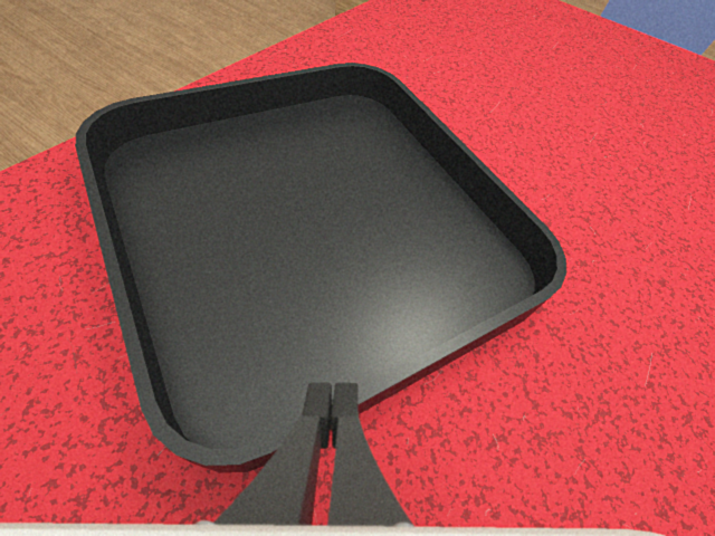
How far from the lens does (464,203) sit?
321 millimetres

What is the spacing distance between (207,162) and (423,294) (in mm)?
209

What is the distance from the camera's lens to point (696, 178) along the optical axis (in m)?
0.389

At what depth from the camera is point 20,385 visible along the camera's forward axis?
8.04 inches

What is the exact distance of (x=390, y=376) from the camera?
0.648ft

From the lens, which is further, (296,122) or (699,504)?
(296,122)

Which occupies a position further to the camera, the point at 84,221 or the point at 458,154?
the point at 458,154

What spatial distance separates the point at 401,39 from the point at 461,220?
31.0 centimetres

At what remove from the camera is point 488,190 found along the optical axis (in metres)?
0.304

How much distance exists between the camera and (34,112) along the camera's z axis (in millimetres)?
1376

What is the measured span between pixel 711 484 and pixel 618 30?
2.139 feet

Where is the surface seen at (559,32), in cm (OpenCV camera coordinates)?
(30.0, -34.9, 55.3)

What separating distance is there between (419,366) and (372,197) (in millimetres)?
160

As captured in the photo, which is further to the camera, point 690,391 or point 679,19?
point 679,19

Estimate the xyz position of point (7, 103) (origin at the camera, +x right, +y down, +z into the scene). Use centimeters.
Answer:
(-130.3, -61.3, 138.5)

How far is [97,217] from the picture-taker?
0.760 feet

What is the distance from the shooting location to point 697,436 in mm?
234
